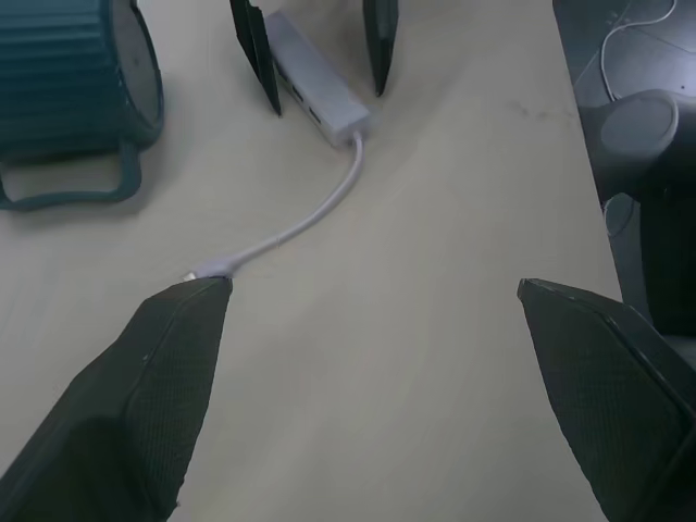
- Report the depth value at the spot at (x=45, y=36).
a: 0.190 m
b: 0.400 m
- a: 0.190 m
- How far is it from the spot at (x=663, y=148) over to the spot at (x=196, y=358)?
a: 0.780 m
b: 0.427 m
c: 1.424 m
d: 0.234 m
- b: 0.427 m
- Are the camera and the spot at (x=196, y=358) separated by more than 0.1 m?
a: Yes
b: No
- b: No
- distance camera the spot at (x=626, y=407)
a: 0.065 m
b: 0.034 m
- a: 0.065 m
- How far off is the spot at (x=47, y=66) from whoever took this picture?
a: 0.379 m
b: 0.194 m
- b: 0.194 m
